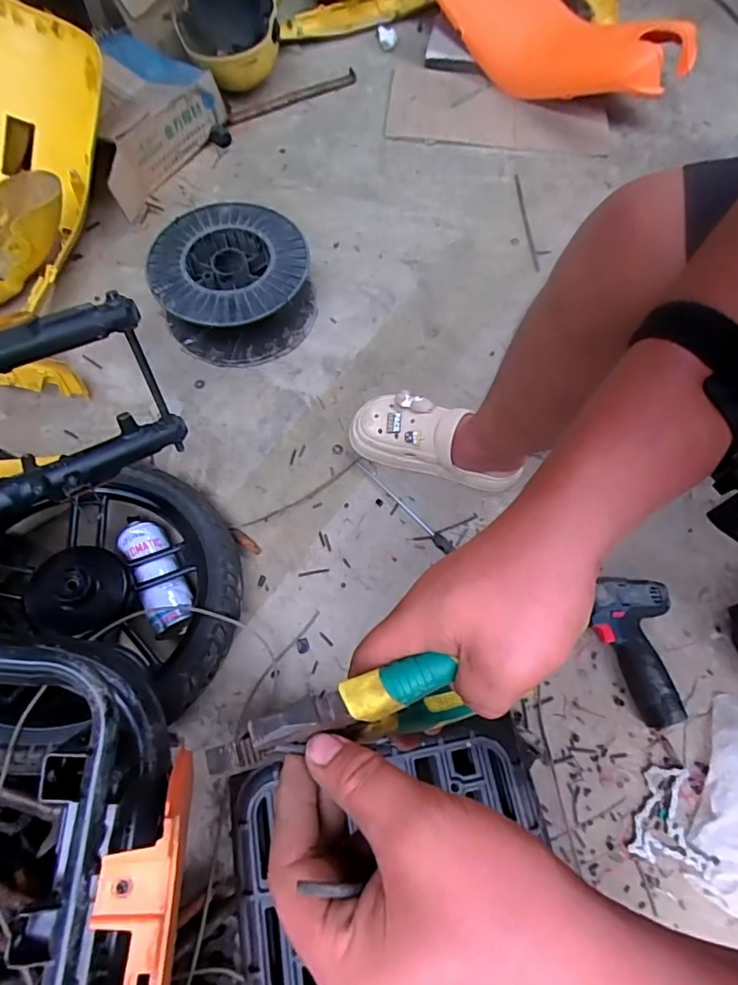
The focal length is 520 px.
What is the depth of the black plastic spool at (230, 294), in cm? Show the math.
Edge pixels: (147, 284), (312, 284)
True span ≈ 29.1 cm
Apparent span = 312 − 147 = 165 px
Depth = focal length × true span ÷ apparent span = 520 × 29.1 ÷ 165 = 91.7 cm
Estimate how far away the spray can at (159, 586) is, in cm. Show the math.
Edge pixels: (133, 519), (180, 633)
True span ≈ 17.2 cm
Apparent span = √((180 − 133)² + (633 − 519)²) = 123 px
Depth = focal length × true span ÷ apparent span = 520 × 17.2 ÷ 123 = 72.7 cm
